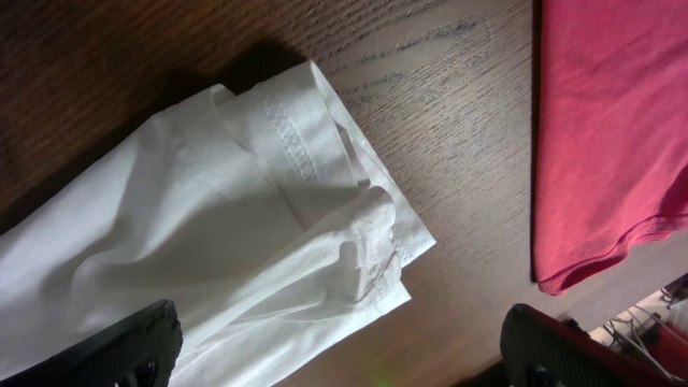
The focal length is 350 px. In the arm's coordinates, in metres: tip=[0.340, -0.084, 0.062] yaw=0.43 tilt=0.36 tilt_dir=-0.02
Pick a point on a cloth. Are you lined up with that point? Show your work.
Cloth: at (240, 216)
Where the gripper would land: (298, 210)
Gap right in the image ≈ -0.022 m
Gap up in the image ≈ -0.002 m
Image right, in the arm's axes = (cos(yaw), sin(yaw)) = (cos(0.43), sin(0.43)) = (0.909, 0.417)
Image up, in the arm's axes = (-sin(yaw), cos(yaw)) = (-0.417, 0.909)
Move = gap right × image right + gap up × image up = -0.022 × (0.909, 0.417) + (-0.002) × (-0.417, 0.909) = (-0.019, -0.011) m
New position = tip + move = (0.340, -0.084) + (-0.019, -0.011) = (0.321, -0.095) m
Length of the move = √((-0.019)² + (-0.011)²) = 0.022 m
Lined up (within 0.02 m)? 0.022 ≥ 0.02, so no
